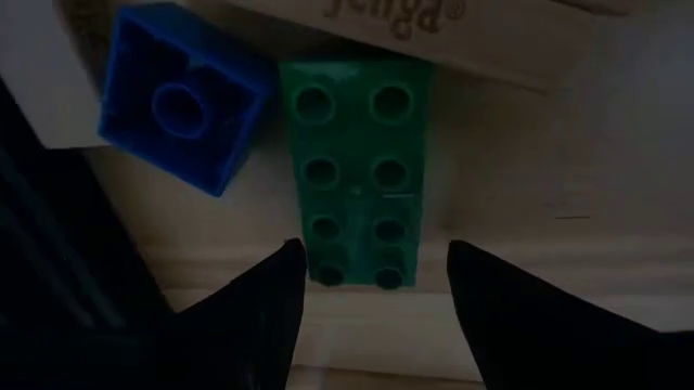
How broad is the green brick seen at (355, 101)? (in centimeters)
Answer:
Approximately 3.1 cm.
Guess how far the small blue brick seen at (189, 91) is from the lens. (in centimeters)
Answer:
Approximately 7.7 cm.
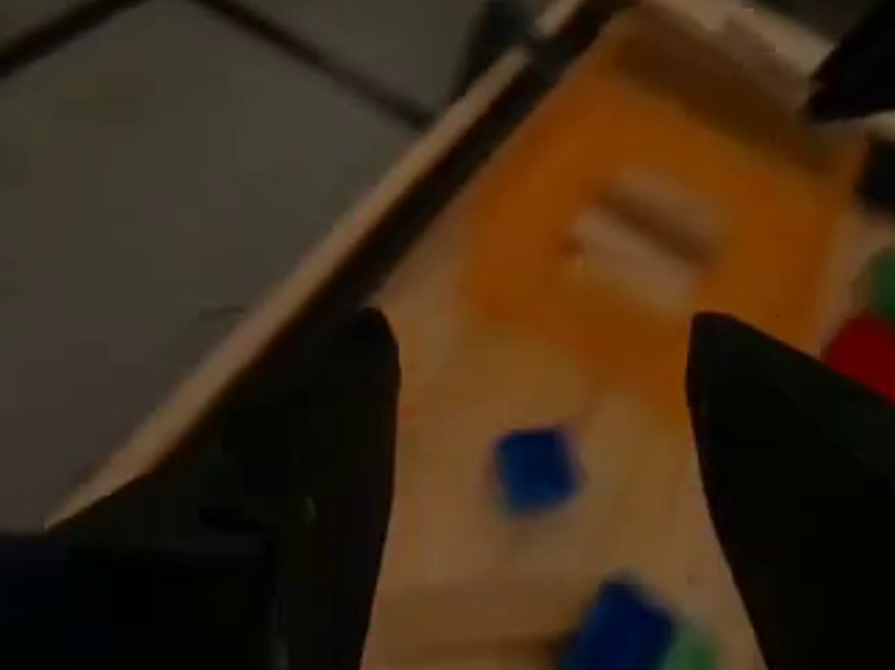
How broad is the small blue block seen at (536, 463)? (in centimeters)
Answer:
Approximately 3.5 cm.
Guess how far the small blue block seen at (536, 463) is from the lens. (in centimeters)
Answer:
Approximately 41.3 cm.
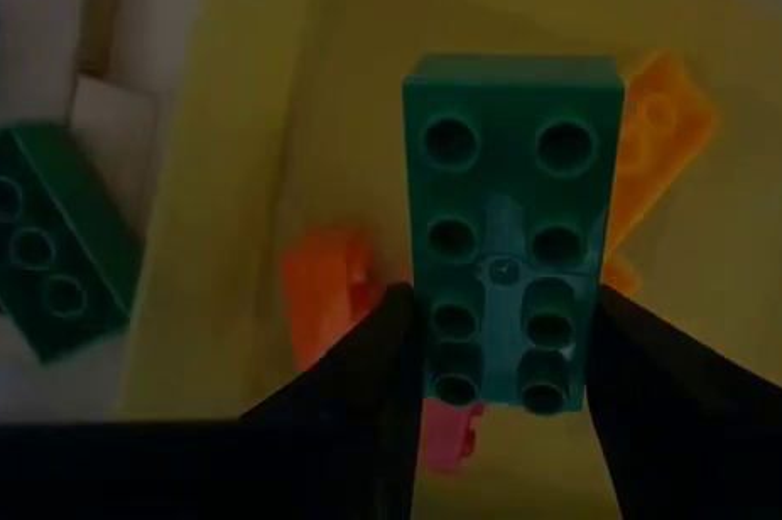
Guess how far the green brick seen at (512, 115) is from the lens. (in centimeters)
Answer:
Approximately 7.8 cm.
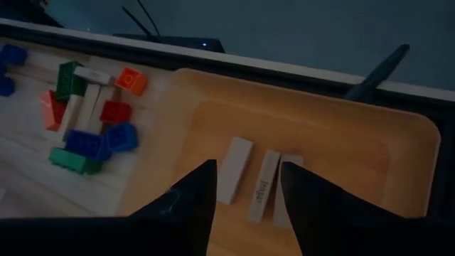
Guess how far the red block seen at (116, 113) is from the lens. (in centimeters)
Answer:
Approximately 32.2 cm.
